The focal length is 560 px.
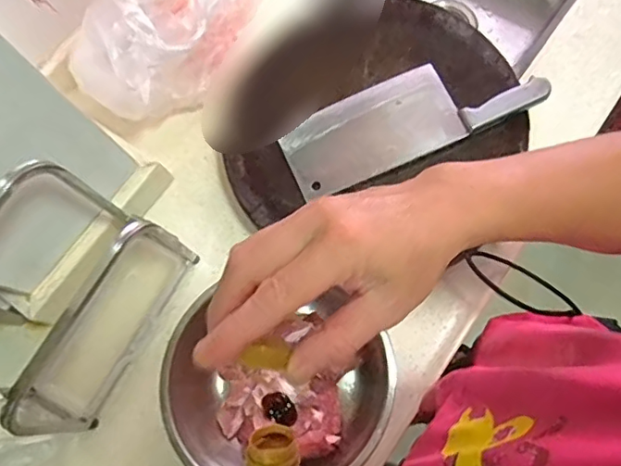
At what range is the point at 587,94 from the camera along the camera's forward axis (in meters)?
0.684

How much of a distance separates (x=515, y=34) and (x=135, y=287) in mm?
765

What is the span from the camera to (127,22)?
0.559 metres

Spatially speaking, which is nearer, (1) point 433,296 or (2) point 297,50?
(1) point 433,296

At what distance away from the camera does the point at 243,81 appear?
0.704 meters

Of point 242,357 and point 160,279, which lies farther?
point 160,279

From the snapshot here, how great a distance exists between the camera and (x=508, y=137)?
0.624 m

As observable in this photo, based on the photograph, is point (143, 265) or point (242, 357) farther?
point (143, 265)

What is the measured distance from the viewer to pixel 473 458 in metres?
0.358

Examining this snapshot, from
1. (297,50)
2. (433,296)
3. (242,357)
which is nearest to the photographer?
(242,357)

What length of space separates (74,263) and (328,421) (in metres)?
0.334

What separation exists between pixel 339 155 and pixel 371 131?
4.8 cm

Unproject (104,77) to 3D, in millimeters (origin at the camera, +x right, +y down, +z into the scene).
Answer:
(-210, -161, 605)

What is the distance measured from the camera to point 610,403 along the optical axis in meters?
0.265

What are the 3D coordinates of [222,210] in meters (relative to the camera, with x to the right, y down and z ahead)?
(-0.107, -0.028, 0.715)

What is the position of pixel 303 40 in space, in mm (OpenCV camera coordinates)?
(-8, -244, 710)

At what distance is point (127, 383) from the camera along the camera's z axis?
2.166ft

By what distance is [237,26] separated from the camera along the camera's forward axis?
69.8 cm

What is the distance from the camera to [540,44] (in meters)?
0.733

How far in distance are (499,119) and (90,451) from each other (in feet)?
1.938

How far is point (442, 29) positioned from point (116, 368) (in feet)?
1.831

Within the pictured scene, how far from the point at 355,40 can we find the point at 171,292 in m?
0.383

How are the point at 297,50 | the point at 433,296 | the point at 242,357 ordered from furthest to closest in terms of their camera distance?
the point at 297,50 → the point at 433,296 → the point at 242,357
